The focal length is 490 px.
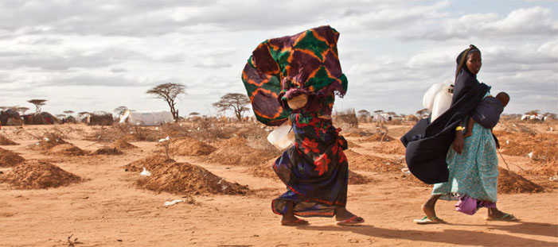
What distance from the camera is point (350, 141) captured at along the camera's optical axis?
55.7ft

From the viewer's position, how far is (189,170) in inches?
298

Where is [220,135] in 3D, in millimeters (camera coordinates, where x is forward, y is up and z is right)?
(19344, -470, -2289)

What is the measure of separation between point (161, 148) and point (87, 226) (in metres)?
10.3

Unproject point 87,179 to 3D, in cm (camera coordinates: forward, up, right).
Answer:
(848, -98, -331)

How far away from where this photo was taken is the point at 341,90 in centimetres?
446

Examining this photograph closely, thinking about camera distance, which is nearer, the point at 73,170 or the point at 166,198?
the point at 166,198

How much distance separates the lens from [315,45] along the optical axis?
4484 millimetres

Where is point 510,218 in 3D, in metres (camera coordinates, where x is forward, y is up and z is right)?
(4.71, -0.91, 2.22)

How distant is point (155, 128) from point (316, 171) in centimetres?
2375

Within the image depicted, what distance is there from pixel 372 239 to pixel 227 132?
16.3 m

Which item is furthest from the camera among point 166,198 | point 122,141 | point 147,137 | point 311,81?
point 147,137

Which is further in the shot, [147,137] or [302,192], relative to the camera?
[147,137]

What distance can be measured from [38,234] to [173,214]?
4.67 feet

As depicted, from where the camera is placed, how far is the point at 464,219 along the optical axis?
4969 mm

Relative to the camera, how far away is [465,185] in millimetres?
4445

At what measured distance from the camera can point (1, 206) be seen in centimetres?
604

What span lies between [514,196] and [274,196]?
3275 mm

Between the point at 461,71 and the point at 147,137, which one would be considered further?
the point at 147,137

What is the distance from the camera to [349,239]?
13.4 ft

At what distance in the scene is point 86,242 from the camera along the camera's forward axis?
164 inches

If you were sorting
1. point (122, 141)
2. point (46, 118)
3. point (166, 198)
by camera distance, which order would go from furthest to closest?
point (46, 118) → point (122, 141) → point (166, 198)

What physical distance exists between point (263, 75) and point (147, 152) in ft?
32.1
